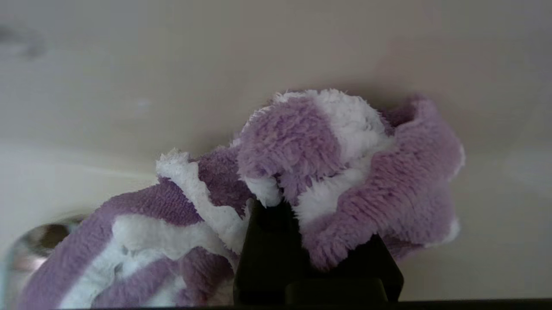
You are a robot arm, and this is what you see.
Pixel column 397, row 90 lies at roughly 111 mm from the camera.
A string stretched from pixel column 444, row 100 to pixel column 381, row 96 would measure 25 mm.
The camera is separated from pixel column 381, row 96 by 114 mm.
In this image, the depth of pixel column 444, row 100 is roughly 111 mm.
